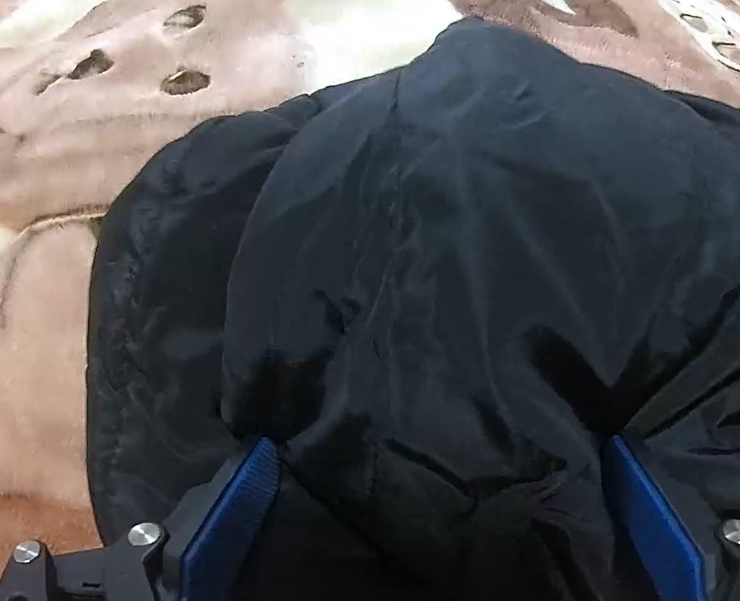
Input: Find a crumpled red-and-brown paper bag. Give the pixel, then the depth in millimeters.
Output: I can't answer that: there isn't a crumpled red-and-brown paper bag in the photo.
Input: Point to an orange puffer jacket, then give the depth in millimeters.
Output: I can't tell, because I don't see any orange puffer jacket.
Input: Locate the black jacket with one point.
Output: (522, 252)
